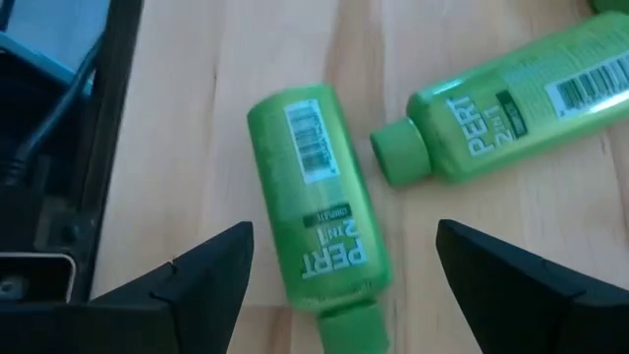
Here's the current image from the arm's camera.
Is the separation between the green bottle at 543,96 and the tool tip below 0.06 m?
no
